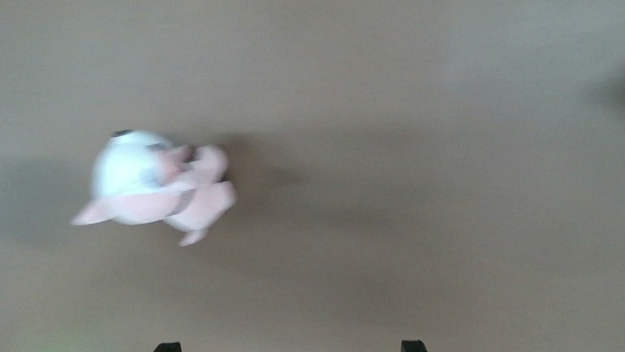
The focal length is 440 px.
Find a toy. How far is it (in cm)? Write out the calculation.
Location: (146, 180)
Opposite edges: (151, 221), (167, 140)
Apparent size = sqrt((167 - 151)**2 + (221 - 140)**2) = 83 px
Actual size ~ 10.3 cm
Distance = focal length * actual size / apparent size = 440 * 10.3 / 83 = 54.6 cm
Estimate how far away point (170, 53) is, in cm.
63.4
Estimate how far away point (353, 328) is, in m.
0.643
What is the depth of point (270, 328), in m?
0.693
